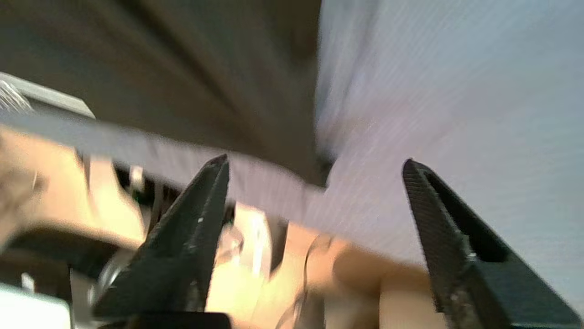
the spot at (242, 92) depth from viewpoint (centimetres) = 15
the spot at (19, 65) depth from viewpoint (centimetres) = 16
the spot at (188, 65) depth from viewpoint (centimetres) = 14
the spot at (44, 39) depth from viewpoint (centimetres) = 14
